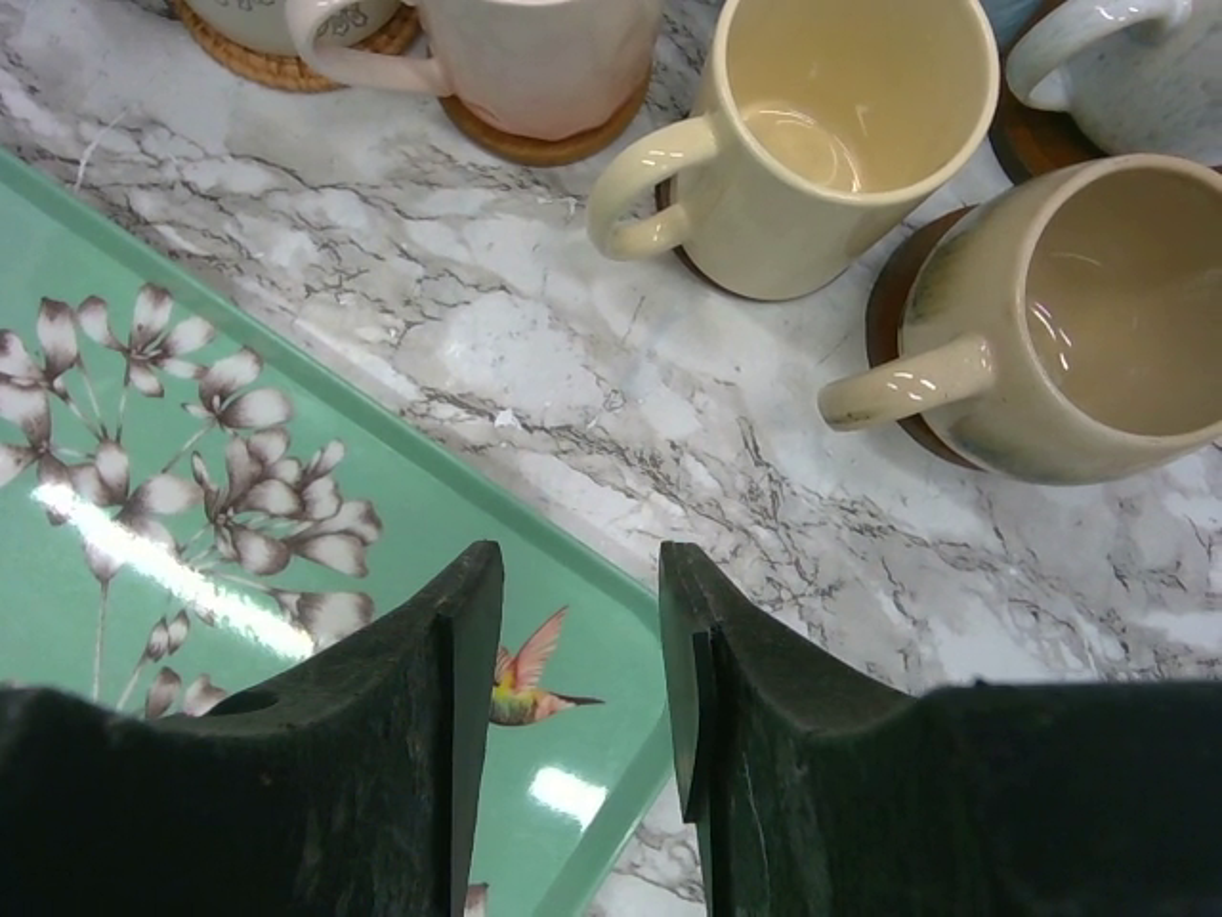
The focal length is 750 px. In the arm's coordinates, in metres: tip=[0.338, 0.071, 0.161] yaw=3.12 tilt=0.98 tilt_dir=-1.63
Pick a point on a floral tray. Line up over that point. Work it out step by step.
Floral tray: pixel (214, 507)
Spot straight below the gripper: (572, 546)
Offset right in the image ≈ -0.135 m
Offset up in the image ≈ 0.016 m
Image right, in the arm's axes = (cos(yaw), sin(yaw)) = (cos(3.12), sin(3.12)) = (-1.000, 0.022)
Image up, in the arm's axes = (-sin(yaw), cos(yaw)) = (-0.022, -1.000)
Move = offset right * image right + offset up * image up = -0.135 * (-1.000, 0.022) + 0.016 * (-0.022, -1.000) = (0.135, -0.019) m
Target = tip + move = (0.338, 0.071) + (0.135, -0.019) = (0.473, 0.052) m
Distance to move = sqrt(0.135^2 + (-0.019)^2) = 0.136 m
Lined up before the move (within 0.02 m)? 0.136 >= 0.02, so no
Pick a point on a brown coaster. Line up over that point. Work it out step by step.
Brown coaster: pixel (281, 71)
Spot straight below the gripper: (572, 546)
Offset right in the image ≈ -0.114 m
Offset up in the image ≈ 0.188 m
Image right, in the arm's axes = (cos(yaw), sin(yaw)) = (cos(3.12), sin(3.12)) = (-1.000, 0.022)
Image up, in the arm's axes = (-sin(yaw), cos(yaw)) = (-0.022, -1.000)
Move = offset right * image right + offset up * image up = -0.114 * (-1.000, 0.022) + 0.188 * (-0.022, -1.000) = (0.110, -0.191) m
Target = tip + move = (0.338, 0.071) + (0.110, -0.191) = (0.448, -0.120) m
Distance to move = sqrt(0.110^2 + (-0.191)^2) = 0.220 m
Lined up before the move (within 0.02 m)? 0.220 >= 0.02, so no
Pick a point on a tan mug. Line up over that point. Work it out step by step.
Tan mug: pixel (1096, 239)
Spot straight below the gripper: (572, 546)
Offset right in the image ≈ 0.178 m
Offset up in the image ≈ 0.103 m
Image right, in the arm's axes = (cos(yaw), sin(yaw)) = (cos(3.12), sin(3.12)) = (-1.000, 0.022)
Image up, in the arm's axes = (-sin(yaw), cos(yaw)) = (-0.022, -1.000)
Move = offset right * image right + offset up * image up = 0.178 * (-1.000, 0.022) + 0.103 * (-0.022, -1.000) = (-0.180, -0.099) m
Target = tip + move = (0.338, 0.071) + (-0.180, -0.099) = (0.158, -0.028) m
Distance to move = sqrt((-0.180)^2 + (-0.099)^2) = 0.205 m
Lined up before the move (within 0.02 m)? 0.205 >= 0.02, so no
